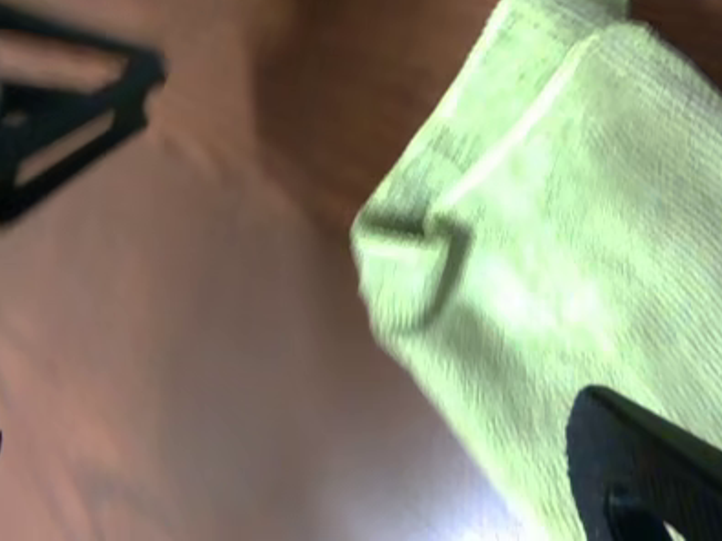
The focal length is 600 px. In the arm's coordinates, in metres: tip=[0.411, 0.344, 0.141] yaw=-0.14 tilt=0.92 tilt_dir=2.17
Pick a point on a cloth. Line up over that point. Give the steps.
Cloth: at (613, 238)
Where the gripper would land: (517, 385)
Gap right in the image ≈ 0.030 m
Gap up in the image ≈ 0.040 m
Image right, in the arm's axes = (cos(yaw), sin(yaw)) = (cos(-0.14), sin(-0.14)) = (0.990, -0.140)
Image up, in the arm's axes = (-sin(yaw), cos(yaw)) = (0.140, 0.990)
Move = gap right * image right + gap up * image up = 0.030 * (0.990, -0.140) + 0.040 * (0.140, 0.990) = (0.035, 0.035) m
Target = tip + move = (0.411, 0.344) + (0.035, 0.035) = (0.446, 0.379) m
Distance to move = sqrt(0.035^2 + 0.035^2) = 0.049 m
Lined up before moving (within 0.02 m)? 0.049 >= 0.02, so no
